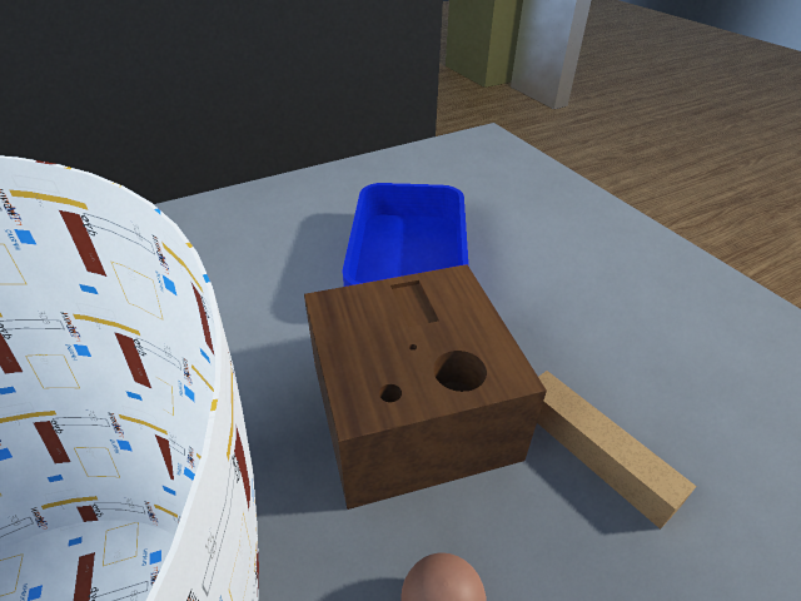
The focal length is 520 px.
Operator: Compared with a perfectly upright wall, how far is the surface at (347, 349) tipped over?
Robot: About 90 deg.
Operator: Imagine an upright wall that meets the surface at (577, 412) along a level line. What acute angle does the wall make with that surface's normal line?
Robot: About 0 deg.
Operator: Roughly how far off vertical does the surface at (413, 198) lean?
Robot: About 0 deg.
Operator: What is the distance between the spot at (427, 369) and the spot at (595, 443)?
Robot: About 11.1 centimeters.
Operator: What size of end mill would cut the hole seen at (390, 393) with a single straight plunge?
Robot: About 1.2 centimeters.
